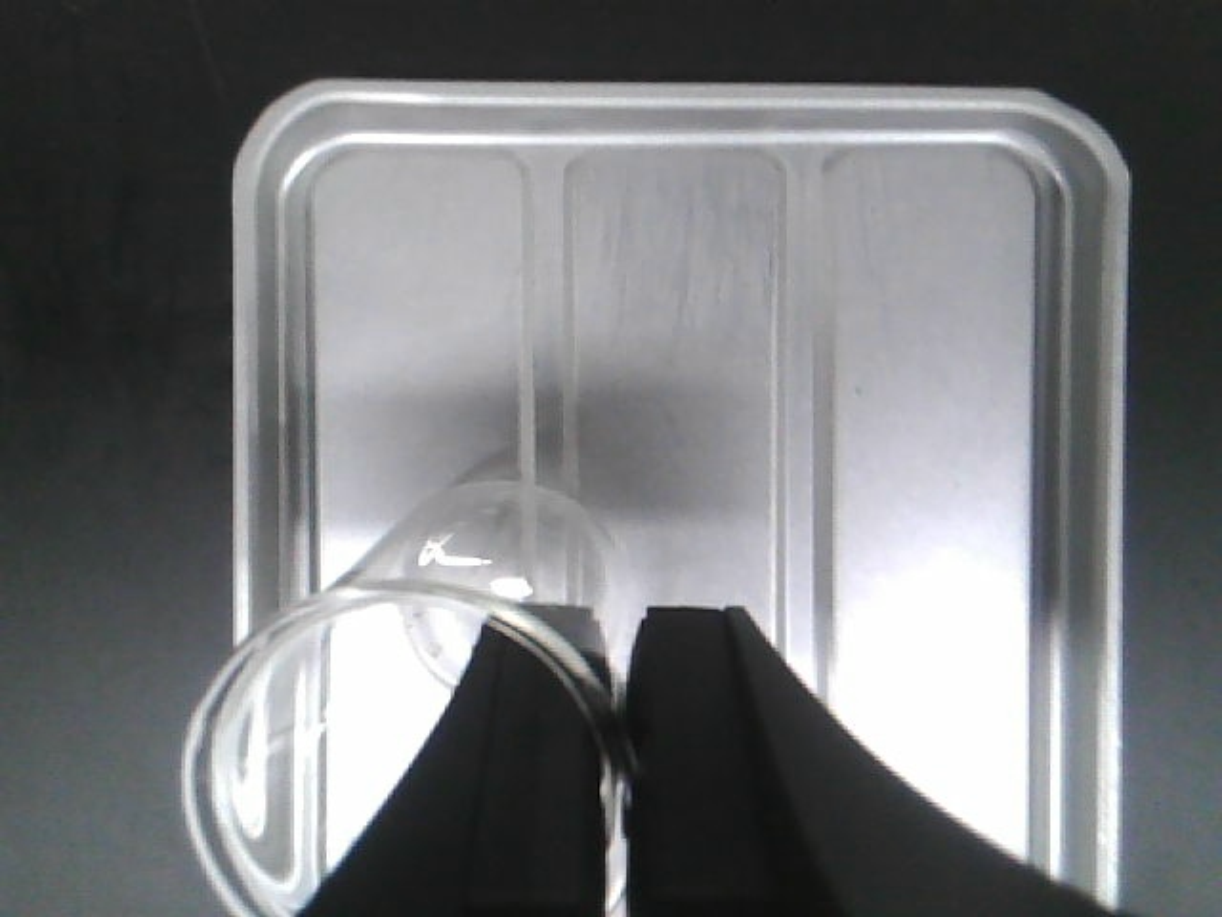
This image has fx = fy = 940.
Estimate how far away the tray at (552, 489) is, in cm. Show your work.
Physical size ≈ 15.6 cm
Edge pixels: (236, 486), (1120, 495)
Apparent size = √((1120 − 236)² + (495 − 486)²) = 884 px
Distance = focal length × physical size / apparent size = 940 × 15.6 / 884 = 16.6 cm
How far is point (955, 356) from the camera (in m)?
0.169
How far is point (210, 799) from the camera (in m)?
0.179
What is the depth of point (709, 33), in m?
0.170
